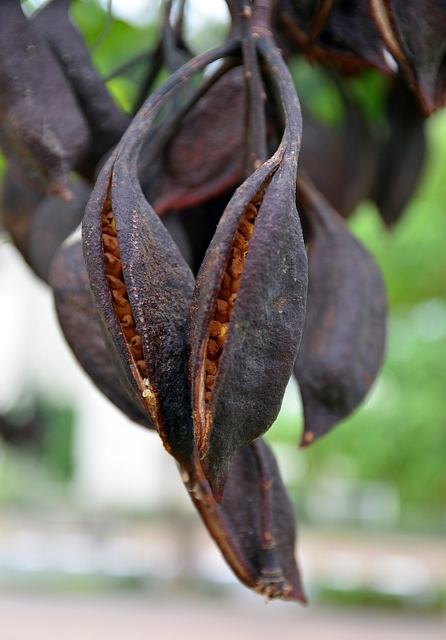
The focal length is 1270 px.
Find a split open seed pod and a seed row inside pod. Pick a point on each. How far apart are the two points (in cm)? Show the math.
Split open seed pod: at (250, 299), depth ≈ 36.9 cm
Seed row inside pod: at (228, 291), depth ≈ 38.3 cm
Gap across the image ≈ 0.7 cm
Depth gap = 38.3 - 36.9 = 1.4 cm
Distance = sqrt(gap across the image^2 + depth gap^2) = sqrt(0.7^2 + 1.4^2) = 1.6 cm
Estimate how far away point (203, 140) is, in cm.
50.9
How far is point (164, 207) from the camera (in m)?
0.499
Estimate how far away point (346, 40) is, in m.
0.525
